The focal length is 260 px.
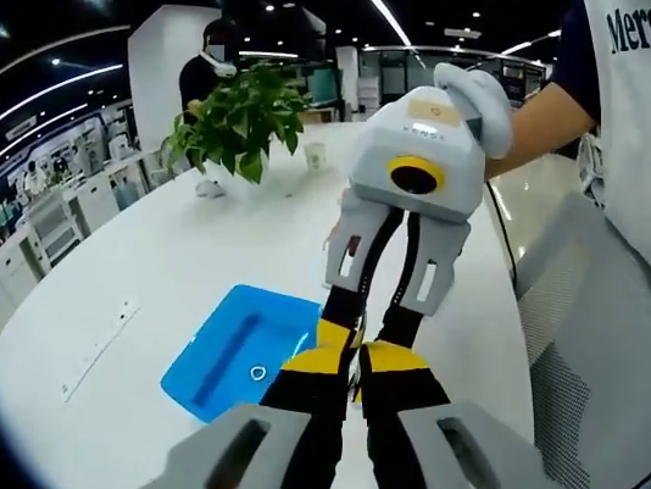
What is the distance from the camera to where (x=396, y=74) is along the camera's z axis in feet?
16.324

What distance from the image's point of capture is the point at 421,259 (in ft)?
0.477

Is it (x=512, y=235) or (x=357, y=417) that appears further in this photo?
(x=512, y=235)

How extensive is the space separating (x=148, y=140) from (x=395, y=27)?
520.5cm

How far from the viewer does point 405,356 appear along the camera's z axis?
95 mm

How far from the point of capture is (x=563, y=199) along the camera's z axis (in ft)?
0.779

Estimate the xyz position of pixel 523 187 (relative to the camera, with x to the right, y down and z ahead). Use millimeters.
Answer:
(2356, -660, 2353)

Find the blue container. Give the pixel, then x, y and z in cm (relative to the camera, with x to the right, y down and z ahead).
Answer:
[202,376], at (-14.4, 15.1, 24.4)

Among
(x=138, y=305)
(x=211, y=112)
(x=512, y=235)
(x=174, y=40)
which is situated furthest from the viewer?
(x=174, y=40)

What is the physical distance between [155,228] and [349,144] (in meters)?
0.834

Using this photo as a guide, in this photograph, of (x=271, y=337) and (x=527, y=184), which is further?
(x=527, y=184)

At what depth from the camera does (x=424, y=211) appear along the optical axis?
0.144 meters

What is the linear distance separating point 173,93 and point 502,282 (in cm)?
367.2

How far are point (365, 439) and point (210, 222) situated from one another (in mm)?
560

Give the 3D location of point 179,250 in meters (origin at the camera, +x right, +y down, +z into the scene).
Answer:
(-0.317, 0.017, 0.494)

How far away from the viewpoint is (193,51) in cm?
231.7

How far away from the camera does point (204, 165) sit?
0.676 metres

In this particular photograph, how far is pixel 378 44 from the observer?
15.345ft
